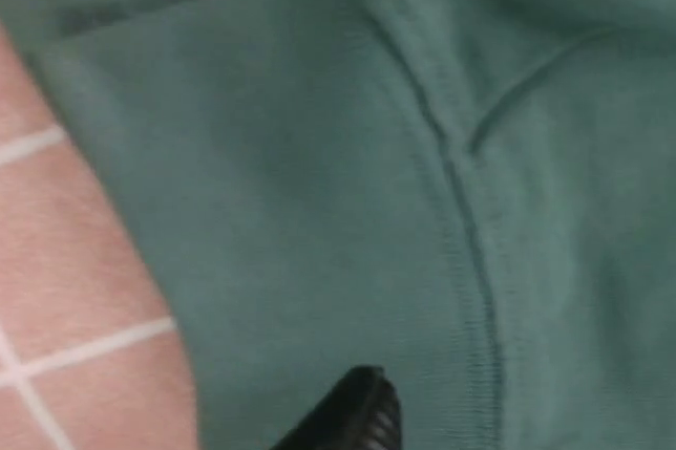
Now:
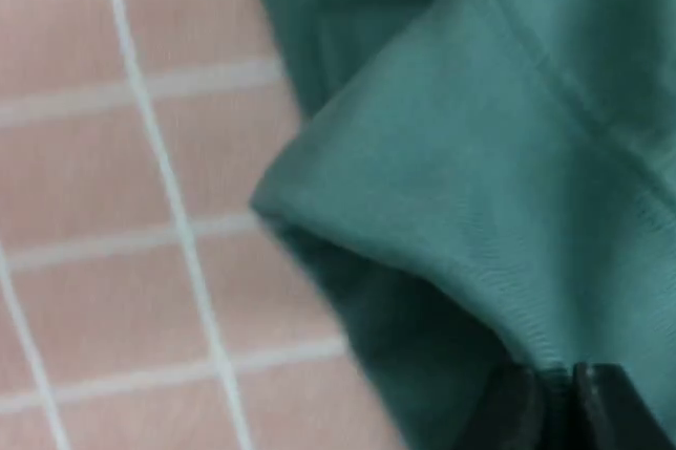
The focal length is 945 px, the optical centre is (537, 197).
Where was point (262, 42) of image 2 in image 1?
[41, 120]
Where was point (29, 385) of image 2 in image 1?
out of view
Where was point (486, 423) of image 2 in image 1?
on the gripper
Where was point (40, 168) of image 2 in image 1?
out of view
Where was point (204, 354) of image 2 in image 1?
out of view
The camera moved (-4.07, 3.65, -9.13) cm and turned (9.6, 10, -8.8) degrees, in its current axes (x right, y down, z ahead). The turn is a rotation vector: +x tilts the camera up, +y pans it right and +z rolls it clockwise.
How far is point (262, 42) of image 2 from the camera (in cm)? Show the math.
Same point in image 1: (41, 120)
Lens distortion: small
Without the rotation = (41, 120) rotated by (-9.6, -10, 8.8) degrees = (-180, 182)
Shift in x = -180 - 262 = -442 px
Pixels from centre = -180 - 537 = -717 px
Depth = (focal length · move right - pixels from centre · move ahead) / shift = (945 · (-4.07) - (-717) · (-9.13)) / (-442) = (-3846.15 - 6546.21) / (-442) = -10392.36 / (-442) = 23.5 cm
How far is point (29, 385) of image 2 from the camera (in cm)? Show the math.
Same point in image 1: out of view, so can't triangulate
Depth ≈ 25.0 cm
